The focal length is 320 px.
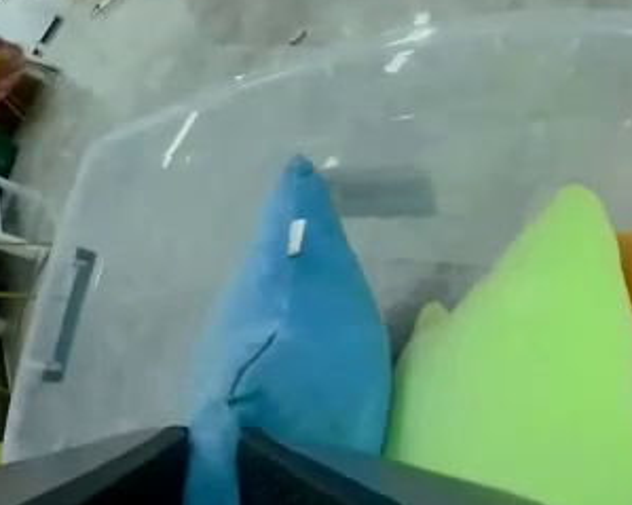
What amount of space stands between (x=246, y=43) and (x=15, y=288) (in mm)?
1319

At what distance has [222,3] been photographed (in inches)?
35.07

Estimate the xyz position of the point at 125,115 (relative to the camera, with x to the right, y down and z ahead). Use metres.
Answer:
(-0.623, -0.496, 0.930)

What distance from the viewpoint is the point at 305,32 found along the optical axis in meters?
0.670

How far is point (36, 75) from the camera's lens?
210.1 centimetres

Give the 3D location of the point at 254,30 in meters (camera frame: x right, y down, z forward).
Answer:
(-0.126, -0.587, 0.755)

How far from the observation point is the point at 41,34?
10.177 ft

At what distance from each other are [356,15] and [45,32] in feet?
17.804

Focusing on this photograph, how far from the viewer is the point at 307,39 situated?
26.01 inches

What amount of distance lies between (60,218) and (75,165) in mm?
242

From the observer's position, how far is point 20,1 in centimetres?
260.9

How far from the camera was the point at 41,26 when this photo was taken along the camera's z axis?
3.040 metres

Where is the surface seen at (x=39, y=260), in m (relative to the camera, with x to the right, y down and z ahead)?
(-1.034, 0.017, 0.914)

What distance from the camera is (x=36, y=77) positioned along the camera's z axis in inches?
82.91

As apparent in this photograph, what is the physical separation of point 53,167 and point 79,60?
1074 millimetres

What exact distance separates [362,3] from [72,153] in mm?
1215

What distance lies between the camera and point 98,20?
1748 mm
